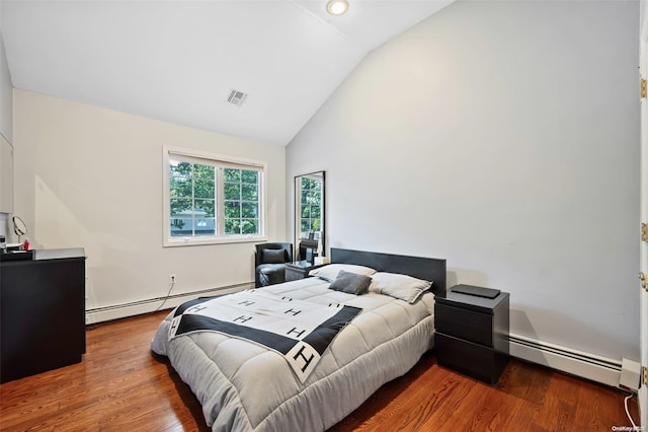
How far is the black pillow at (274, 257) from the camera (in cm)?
442.6
